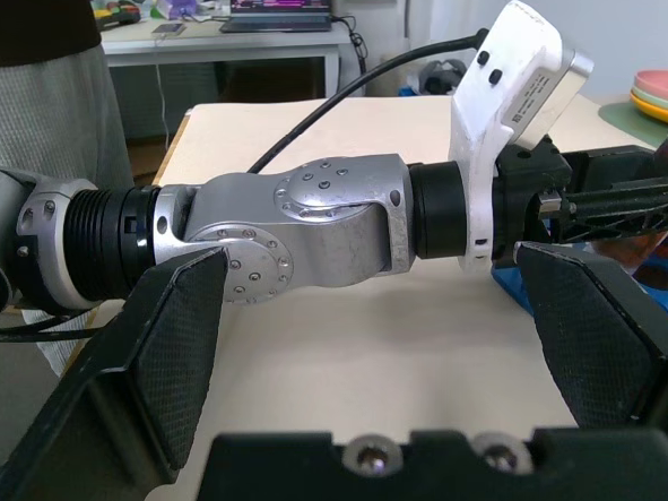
Input: Depth order question: does the point at <159, 6> come after the point at <189, 146> going away from the camera? True or false?
Output: true
Input: what depth is the point at <252, 404> at
Output: It's about 226mm away.
Input: Where along the depth axis is the point at <184, 450>, counting from the camera?
Output: 74mm from the camera.
Input: Give me the depth of the point at <518, 170>.
Output: 175mm.
Input: Work out how far the point at <23, 158> is from the camera's viewpoint.
Output: Its depth is about 588mm.
Input: Distance of the point at <131, 383> from the lens?
Output: I'd say 61mm.
